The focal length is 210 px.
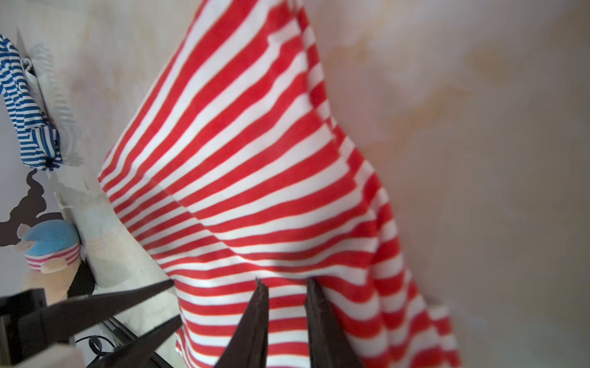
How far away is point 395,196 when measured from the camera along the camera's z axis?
0.074 m

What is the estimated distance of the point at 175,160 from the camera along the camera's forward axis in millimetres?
119

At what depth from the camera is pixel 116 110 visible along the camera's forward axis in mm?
184

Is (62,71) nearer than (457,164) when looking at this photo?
No

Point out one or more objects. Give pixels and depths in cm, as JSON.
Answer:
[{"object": "plush doll", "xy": [51, 242], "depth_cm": 37.3}]

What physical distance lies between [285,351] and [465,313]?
8.5 cm

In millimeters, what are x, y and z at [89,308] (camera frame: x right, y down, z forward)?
(-134, 84, 140)

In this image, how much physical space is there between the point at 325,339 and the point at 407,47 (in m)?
0.086

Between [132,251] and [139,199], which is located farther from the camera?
[132,251]

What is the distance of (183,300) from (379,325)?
0.155 metres

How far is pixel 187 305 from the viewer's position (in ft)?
0.537

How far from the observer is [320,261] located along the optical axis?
0.088 m

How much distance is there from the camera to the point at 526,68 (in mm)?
50

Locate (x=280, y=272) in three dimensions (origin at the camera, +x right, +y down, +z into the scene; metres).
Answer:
(-0.003, 0.044, 0.101)

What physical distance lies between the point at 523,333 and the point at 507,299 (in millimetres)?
11

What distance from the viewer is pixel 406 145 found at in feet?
0.224

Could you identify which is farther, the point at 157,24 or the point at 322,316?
the point at 157,24

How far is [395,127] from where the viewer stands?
6.9 centimetres
